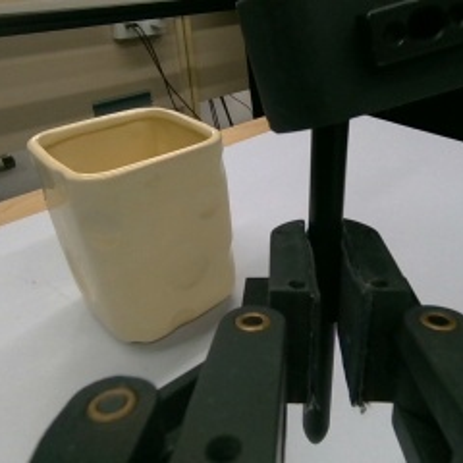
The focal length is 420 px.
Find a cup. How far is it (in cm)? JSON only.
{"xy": [134, 222], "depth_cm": 19.4}
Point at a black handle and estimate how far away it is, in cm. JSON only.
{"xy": [328, 174], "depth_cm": 8.3}
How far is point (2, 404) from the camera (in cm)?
21.1
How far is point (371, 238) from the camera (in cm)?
8.9
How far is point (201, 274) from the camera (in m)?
0.236
